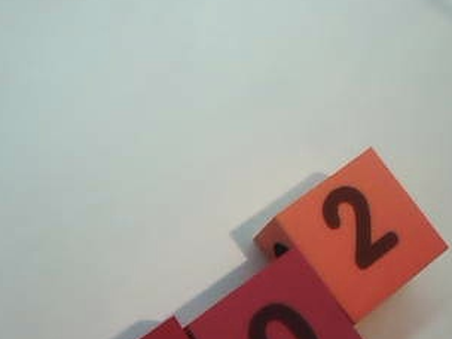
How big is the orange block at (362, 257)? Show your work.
True size ≈ 4.9 cm
Opposite edges: (310, 191), (391, 294)
Size in pixels = √((391 − 310)² + (294 − 191)²) = 131 px
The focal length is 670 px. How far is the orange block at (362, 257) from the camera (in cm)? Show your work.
Distance = focal length × true size ÷ size in pixels = 670 × 4.9 ÷ 131 = 25.1 cm
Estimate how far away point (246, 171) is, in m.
0.316
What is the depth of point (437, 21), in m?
0.359
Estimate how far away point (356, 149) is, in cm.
32.8
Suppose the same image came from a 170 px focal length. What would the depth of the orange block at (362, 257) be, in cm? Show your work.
Distance = focal length × true size ÷ size in pixels = 170 × 4.9 ÷ 131 = 6.4 cm
